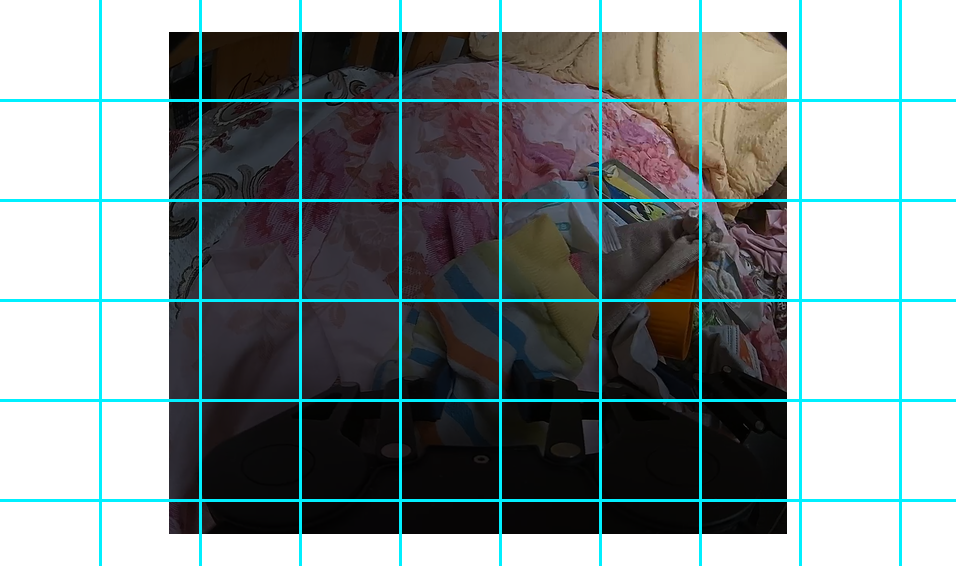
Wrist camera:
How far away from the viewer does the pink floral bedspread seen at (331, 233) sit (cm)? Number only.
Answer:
17.0
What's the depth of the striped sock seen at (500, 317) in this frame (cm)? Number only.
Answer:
14.4
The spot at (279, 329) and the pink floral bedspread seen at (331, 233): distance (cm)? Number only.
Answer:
8.7
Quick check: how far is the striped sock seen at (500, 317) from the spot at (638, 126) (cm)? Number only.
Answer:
83.3
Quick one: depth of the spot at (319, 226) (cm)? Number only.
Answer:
16.5
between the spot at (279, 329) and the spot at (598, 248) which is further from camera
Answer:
spot at (598, 248)
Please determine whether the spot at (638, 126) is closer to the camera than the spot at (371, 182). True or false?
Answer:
False.
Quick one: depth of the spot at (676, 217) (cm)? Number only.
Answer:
19.8
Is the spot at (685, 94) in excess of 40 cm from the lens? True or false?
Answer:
True.
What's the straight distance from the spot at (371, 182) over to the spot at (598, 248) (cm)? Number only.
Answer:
16.9
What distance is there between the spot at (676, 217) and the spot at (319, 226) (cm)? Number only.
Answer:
27.4
